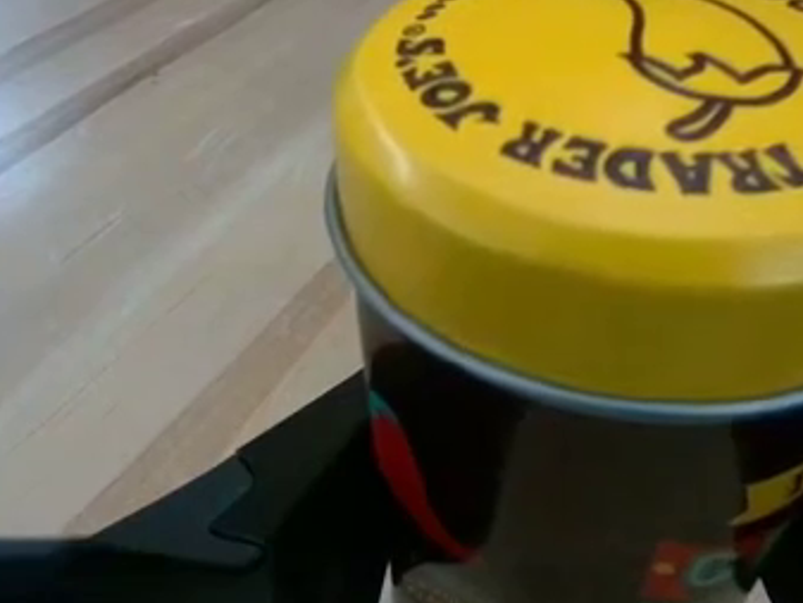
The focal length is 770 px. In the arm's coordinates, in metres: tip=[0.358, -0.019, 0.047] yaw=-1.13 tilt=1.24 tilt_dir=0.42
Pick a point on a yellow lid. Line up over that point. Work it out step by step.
Yellow lid: pixel (658, 148)
Where the gripper would land: (543, 401)
Offset right in the picture ≈ -0.001 m
Offset up in the picture ≈ -0.025 m (measured parallel to the ground, though from here the point appears above the landing spot)
Picture right, in the arm's axes = (cos(yaw), sin(yaw)) = (cos(-1.13), sin(-1.13)) = (0.427, -0.904)
Picture up, in the arm's axes = (-sin(yaw), cos(yaw)) = (0.904, 0.427)
Move = offset right × picture right + offset up × picture up = -0.001 × (0.427, -0.904) + (-0.025) × (0.904, 0.427) = (-0.023, -0.010) m
New position = tip + move = (0.358, -0.019) + (-0.023, -0.010) = (0.335, -0.029) m
Distance to move = √((-0.023)² + (-0.010)²) = 0.025 m
Lined up already (within 0.02 m)? 0.025 ≥ 0.02, so no
